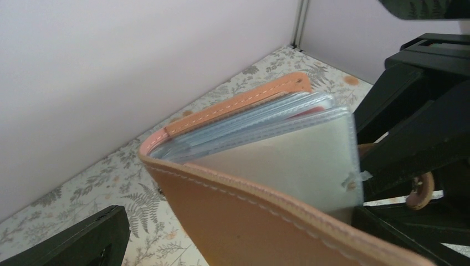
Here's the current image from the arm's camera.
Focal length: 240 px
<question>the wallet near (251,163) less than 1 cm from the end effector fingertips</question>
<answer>nope</answer>
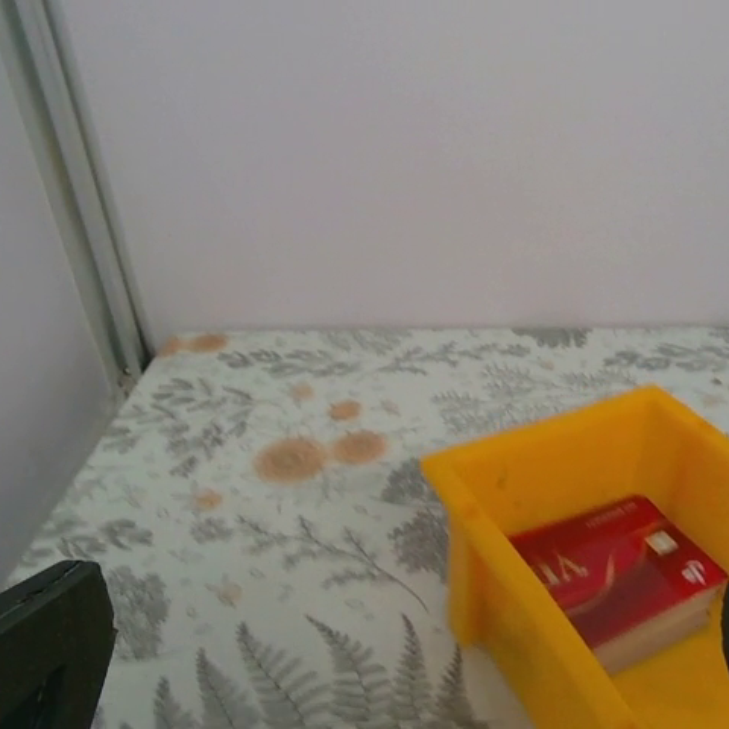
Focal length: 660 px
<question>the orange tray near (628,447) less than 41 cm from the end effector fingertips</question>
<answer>yep</answer>
